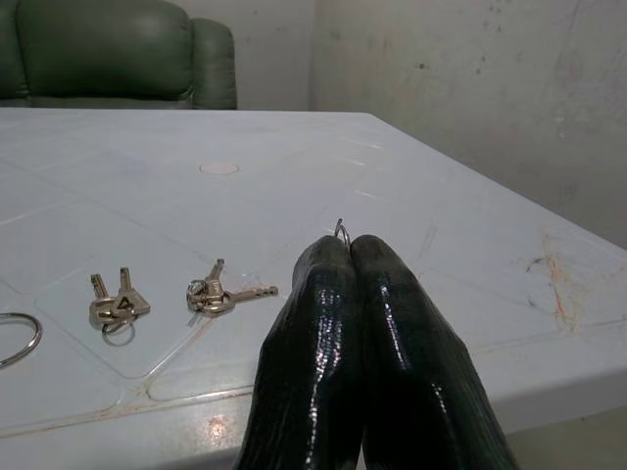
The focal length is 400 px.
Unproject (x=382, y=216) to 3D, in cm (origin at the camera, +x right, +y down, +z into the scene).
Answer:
(7.9, -1.2, 44.3)

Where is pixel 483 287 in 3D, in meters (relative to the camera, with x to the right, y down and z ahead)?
(0.143, 0.050, 0.330)

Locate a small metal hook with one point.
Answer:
[340,229]

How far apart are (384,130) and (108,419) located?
751 millimetres

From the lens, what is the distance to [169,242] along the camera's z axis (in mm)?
355

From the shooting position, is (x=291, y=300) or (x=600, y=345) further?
(x=600, y=345)

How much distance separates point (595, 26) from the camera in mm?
568

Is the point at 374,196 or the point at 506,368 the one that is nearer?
the point at 506,368

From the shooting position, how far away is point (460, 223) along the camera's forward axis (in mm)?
444

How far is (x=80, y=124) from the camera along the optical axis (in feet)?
2.680

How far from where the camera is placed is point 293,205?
17.79 inches

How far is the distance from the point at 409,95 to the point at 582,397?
90.2 cm

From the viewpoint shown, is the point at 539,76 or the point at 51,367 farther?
the point at 539,76

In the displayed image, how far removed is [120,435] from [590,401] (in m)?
0.278

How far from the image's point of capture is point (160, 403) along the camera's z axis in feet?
0.684

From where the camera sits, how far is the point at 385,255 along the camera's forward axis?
0.084 meters

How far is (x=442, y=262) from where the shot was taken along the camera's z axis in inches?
14.22

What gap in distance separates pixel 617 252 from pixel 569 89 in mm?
320
